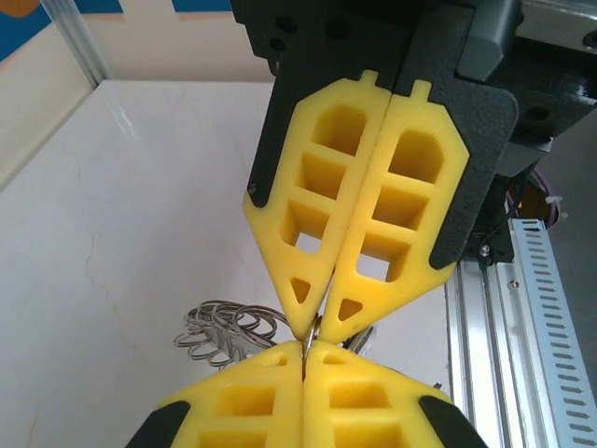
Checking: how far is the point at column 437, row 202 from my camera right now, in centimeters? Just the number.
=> 8.2
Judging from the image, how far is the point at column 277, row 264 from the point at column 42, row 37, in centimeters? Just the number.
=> 86.9
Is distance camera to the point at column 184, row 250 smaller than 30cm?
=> no
